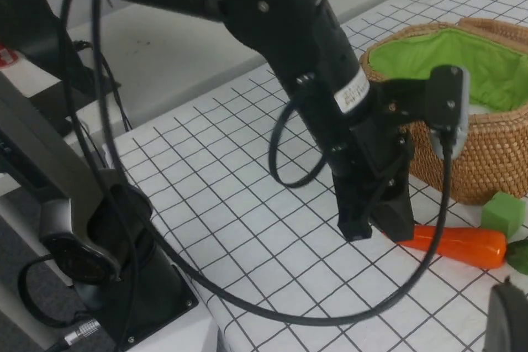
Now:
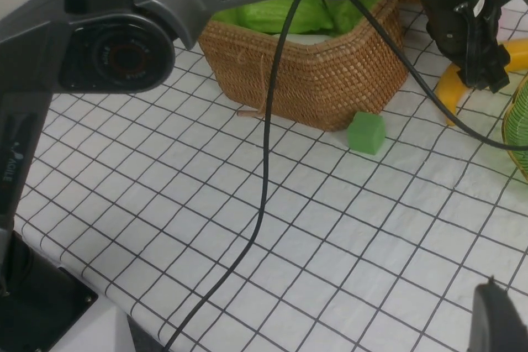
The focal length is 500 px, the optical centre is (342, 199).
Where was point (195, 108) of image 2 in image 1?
hidden
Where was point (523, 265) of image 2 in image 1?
out of view
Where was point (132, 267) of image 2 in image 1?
[238, 284]
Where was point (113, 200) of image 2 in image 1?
[238, 215]
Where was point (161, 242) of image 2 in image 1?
[271, 268]
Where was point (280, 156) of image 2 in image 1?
hidden
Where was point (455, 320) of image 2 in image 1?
out of view
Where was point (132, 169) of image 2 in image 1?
[262, 190]
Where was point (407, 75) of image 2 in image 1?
out of view
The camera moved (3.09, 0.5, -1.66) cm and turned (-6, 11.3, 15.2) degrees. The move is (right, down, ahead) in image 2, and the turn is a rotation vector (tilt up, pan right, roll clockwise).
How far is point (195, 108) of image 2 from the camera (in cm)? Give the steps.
In image 1: hidden, so can't triangulate
Depth by eye: about 74.7 cm
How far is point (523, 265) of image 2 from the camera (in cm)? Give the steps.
In image 1: out of view, so can't triangulate
Depth by eye: about 48.7 cm
